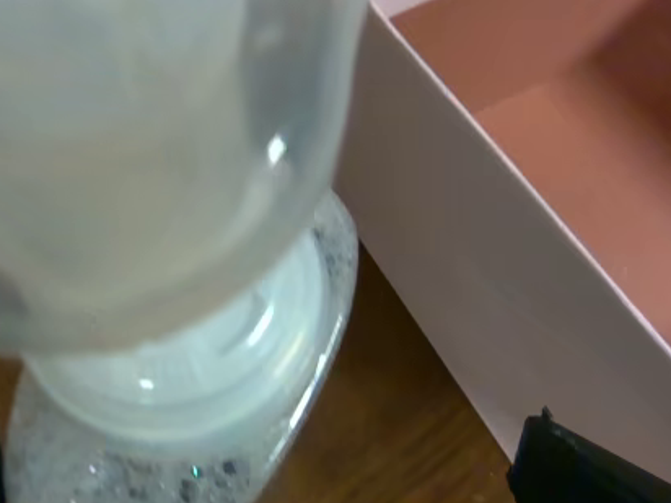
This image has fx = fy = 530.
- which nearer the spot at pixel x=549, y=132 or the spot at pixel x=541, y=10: the spot at pixel x=541, y=10
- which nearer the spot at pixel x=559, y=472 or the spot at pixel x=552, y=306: the spot at pixel x=559, y=472
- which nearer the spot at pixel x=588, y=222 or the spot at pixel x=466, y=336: the spot at pixel x=466, y=336
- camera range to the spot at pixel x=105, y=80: 23.1 cm
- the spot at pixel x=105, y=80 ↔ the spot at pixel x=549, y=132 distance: 20.0 cm
